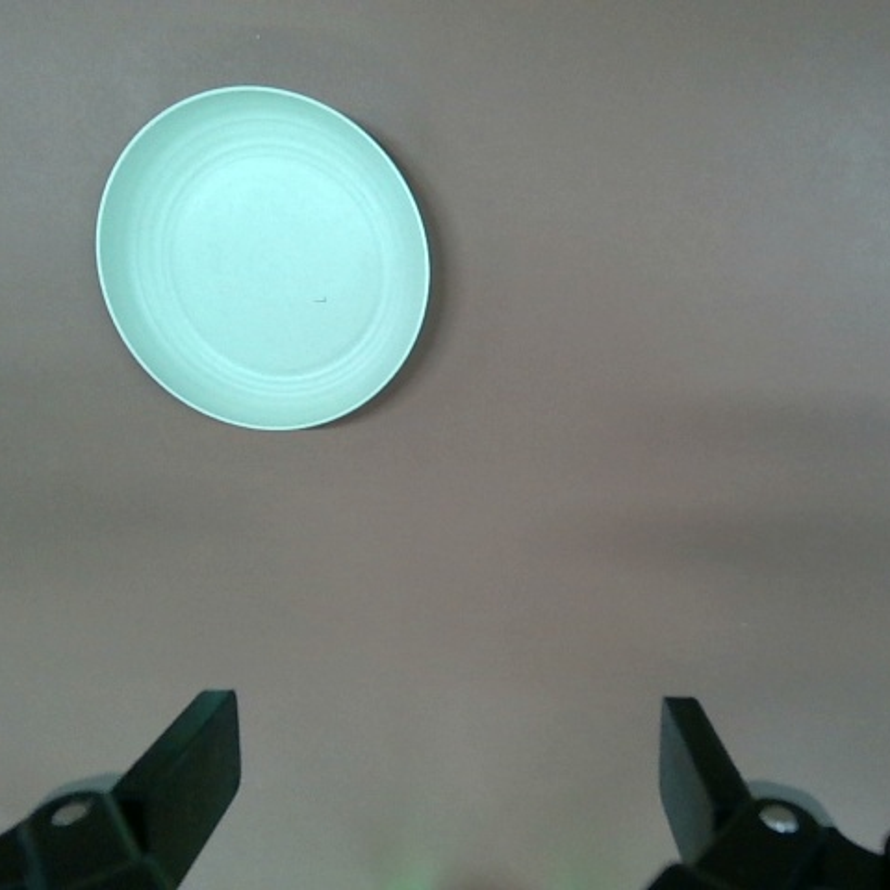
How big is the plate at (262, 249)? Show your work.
Actual size ~ 22.8 cm
Edge pixels: (138, 134), (387, 383)
Size in the image = sqrt((387 - 138)**2 + (383 - 134)**2) = 352 px
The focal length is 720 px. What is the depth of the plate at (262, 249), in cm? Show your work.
Distance from the camera = focal length * actual size / size in the image = 720 * 22.8 / 352 = 46.6 cm
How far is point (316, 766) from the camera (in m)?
0.607
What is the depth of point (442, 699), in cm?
58.5
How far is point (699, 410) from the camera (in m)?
0.514
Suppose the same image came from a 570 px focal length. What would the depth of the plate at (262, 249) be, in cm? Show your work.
Distance from the camera = focal length * actual size / size in the image = 570 * 22.8 / 352 = 36.9 cm
